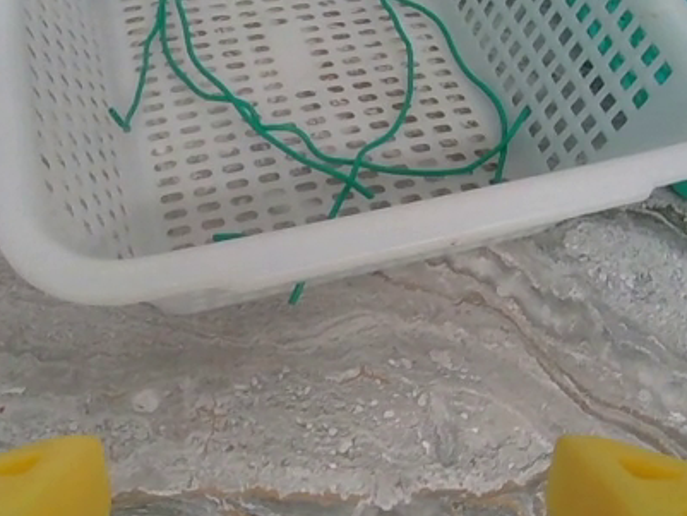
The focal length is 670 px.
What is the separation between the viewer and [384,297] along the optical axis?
307 millimetres

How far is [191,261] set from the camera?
188 millimetres

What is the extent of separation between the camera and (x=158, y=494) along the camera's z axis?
0.258 meters

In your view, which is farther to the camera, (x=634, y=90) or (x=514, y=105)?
(x=514, y=105)

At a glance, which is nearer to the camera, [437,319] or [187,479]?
[187,479]

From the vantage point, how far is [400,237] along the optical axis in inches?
7.88

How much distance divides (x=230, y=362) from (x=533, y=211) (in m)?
0.143

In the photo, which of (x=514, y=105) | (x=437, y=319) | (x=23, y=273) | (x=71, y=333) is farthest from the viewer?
(x=514, y=105)

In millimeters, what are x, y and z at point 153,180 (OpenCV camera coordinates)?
(-91, -37, 317)

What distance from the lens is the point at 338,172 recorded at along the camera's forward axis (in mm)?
307

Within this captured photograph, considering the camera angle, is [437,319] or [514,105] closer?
[437,319]

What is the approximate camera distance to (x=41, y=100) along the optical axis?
23.2 cm

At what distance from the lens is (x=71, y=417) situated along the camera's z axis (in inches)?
10.52

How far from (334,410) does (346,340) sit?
0.031 meters

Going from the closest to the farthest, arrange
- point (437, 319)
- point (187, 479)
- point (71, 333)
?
point (187, 479)
point (71, 333)
point (437, 319)

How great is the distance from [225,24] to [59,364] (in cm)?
20.6

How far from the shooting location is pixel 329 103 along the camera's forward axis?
0.350 m

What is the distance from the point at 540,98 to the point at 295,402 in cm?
18.9

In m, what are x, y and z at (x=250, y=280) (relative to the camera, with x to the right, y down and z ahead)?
(-0.026, 0.006, 0.190)

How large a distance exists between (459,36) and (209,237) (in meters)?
0.187

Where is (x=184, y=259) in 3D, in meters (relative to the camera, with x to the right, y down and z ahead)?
(-0.045, 0.000, 0.188)

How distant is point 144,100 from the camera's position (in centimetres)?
33.9

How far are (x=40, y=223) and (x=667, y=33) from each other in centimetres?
24.1
